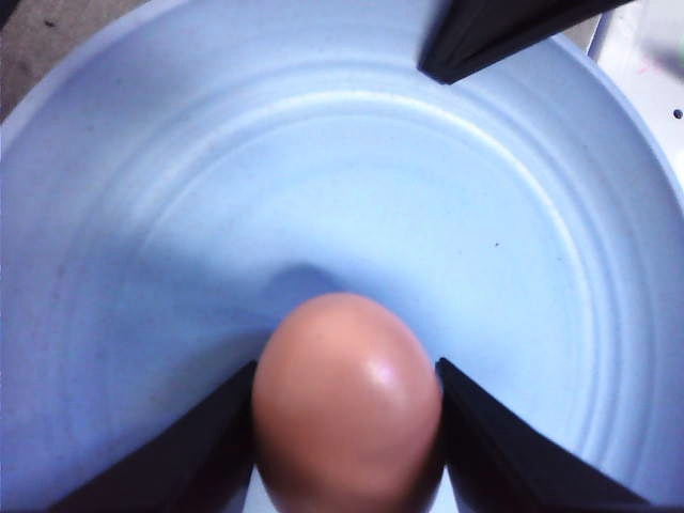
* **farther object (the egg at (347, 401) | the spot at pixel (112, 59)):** The spot at pixel (112, 59).
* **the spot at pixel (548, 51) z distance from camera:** 0.156 meters.
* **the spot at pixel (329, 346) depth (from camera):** 0.102 meters.
